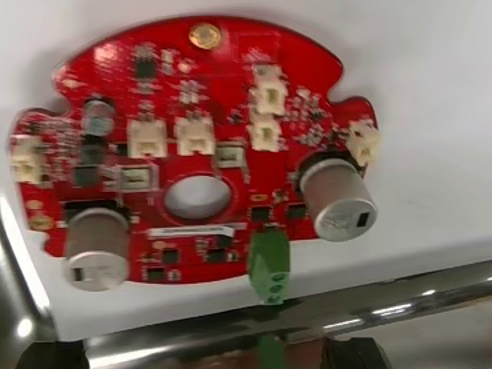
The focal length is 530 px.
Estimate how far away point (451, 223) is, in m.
0.168
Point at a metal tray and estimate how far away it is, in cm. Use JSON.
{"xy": [300, 320], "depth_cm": 17.0}
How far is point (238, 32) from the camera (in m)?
0.113
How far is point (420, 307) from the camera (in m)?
0.170
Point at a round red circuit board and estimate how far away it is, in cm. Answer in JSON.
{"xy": [196, 156], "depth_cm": 13.2}
